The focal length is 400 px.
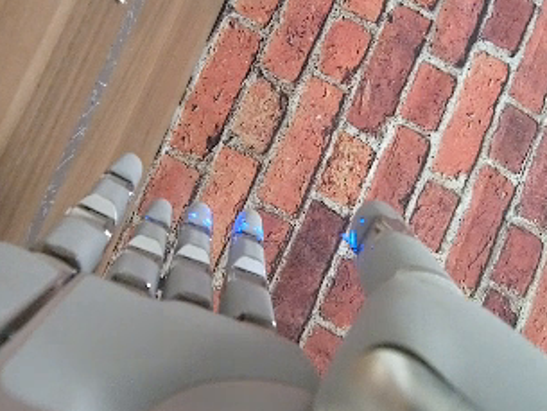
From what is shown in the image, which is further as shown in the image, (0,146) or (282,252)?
(282,252)

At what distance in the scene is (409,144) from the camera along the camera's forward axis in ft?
1.935

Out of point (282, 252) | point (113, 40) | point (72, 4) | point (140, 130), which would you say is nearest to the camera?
point (72, 4)

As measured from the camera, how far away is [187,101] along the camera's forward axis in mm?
538

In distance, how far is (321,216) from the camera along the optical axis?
0.557 meters

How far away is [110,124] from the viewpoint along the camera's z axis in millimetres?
319

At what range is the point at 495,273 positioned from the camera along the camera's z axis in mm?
600

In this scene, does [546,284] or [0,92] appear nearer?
[0,92]

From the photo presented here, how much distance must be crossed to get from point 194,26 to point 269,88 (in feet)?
0.475

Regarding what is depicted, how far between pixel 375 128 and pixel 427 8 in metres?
0.187

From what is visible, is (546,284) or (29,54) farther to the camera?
(546,284)

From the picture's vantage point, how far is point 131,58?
0.304 meters

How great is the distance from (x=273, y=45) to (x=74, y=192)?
36.5cm

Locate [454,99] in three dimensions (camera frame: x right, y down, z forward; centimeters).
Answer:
(25.4, -14.0, 60.8)

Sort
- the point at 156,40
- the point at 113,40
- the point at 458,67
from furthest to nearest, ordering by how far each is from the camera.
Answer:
the point at 458,67 > the point at 156,40 > the point at 113,40

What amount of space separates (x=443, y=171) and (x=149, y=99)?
16.46 inches

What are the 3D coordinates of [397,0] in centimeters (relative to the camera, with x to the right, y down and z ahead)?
(17.5, -27.5, 60.7)

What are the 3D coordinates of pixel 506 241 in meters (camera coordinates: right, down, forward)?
(0.324, 0.047, 0.608)

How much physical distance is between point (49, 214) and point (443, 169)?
1.694ft

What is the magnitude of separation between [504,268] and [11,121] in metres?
0.627

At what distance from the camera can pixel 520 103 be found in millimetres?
629

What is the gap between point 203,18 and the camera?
1.575 feet

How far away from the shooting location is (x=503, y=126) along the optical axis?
2.034 feet
